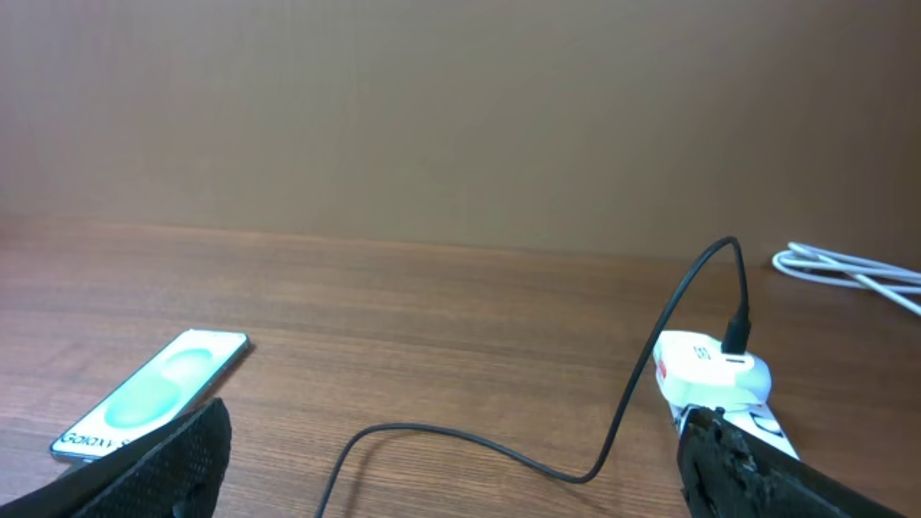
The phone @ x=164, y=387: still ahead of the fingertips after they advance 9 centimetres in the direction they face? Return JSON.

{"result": true}

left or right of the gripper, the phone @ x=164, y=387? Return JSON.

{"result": "left"}

